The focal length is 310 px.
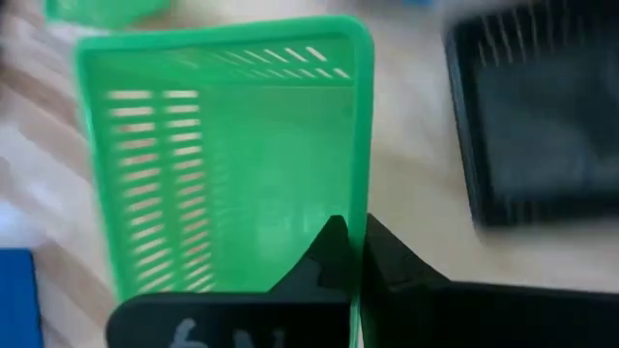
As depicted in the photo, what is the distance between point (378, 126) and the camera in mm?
238

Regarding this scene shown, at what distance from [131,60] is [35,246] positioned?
394 mm

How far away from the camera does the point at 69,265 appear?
361 mm

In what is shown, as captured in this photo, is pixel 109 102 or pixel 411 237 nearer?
pixel 109 102

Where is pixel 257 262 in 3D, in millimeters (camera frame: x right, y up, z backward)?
(-32, -50, -181)

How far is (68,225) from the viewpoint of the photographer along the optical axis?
365mm

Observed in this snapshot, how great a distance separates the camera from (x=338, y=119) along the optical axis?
15.6cm

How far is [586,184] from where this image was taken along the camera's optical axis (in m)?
0.185

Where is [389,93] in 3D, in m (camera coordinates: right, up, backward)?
(0.057, 0.062, -0.236)

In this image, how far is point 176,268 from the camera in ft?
0.549

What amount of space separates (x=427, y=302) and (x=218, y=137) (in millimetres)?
152

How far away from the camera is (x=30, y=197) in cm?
39.4

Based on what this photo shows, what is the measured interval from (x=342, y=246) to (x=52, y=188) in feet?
1.442

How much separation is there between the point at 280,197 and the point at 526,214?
156 millimetres

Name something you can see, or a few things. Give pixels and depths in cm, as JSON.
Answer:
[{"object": "black basket", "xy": [542, 115], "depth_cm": 19.3}]

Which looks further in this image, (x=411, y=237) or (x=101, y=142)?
(x=411, y=237)

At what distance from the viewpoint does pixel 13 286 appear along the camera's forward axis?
1.176 ft

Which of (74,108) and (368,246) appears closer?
(368,246)
